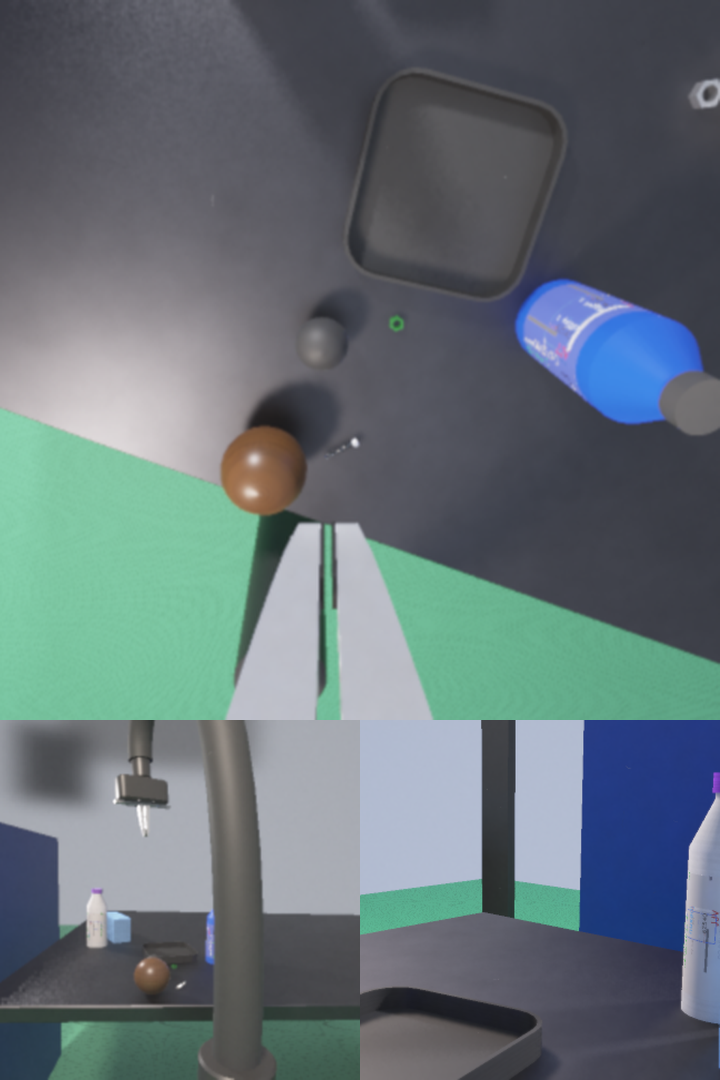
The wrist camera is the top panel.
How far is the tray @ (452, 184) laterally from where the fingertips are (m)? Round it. Right by 0.09 m
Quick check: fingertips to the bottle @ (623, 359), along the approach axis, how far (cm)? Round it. Approximately 18 cm
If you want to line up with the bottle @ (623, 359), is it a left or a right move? Right
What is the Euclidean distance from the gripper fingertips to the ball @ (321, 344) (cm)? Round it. Approximately 27 cm
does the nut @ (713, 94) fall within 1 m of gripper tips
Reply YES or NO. YES
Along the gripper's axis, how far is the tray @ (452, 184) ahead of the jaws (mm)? Approximately 288 mm
